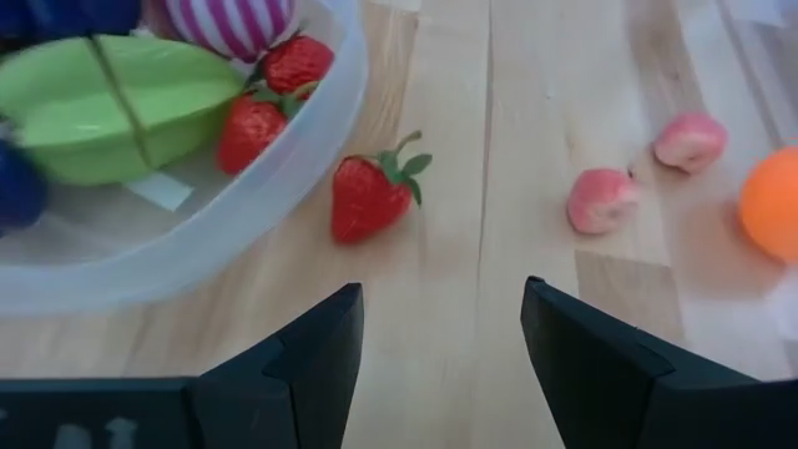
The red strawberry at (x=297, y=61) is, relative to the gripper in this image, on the left.
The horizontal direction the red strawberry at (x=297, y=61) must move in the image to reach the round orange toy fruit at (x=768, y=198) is right.
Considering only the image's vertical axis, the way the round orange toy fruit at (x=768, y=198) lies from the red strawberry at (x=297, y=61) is down.
